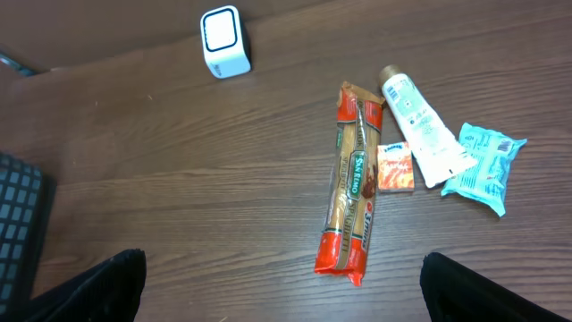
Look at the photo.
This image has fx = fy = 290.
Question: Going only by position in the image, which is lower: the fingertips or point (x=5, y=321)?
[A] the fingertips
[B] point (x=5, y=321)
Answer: B

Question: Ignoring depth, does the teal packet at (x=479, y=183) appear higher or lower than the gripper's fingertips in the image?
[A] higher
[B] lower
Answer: A

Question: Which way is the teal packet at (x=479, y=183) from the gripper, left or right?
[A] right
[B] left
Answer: A

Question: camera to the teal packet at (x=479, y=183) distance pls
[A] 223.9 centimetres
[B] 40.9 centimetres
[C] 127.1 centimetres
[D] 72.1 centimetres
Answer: B

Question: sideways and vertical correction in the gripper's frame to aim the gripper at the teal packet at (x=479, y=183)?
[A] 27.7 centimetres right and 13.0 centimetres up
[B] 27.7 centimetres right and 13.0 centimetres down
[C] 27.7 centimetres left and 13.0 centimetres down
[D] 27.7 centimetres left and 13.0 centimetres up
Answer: B

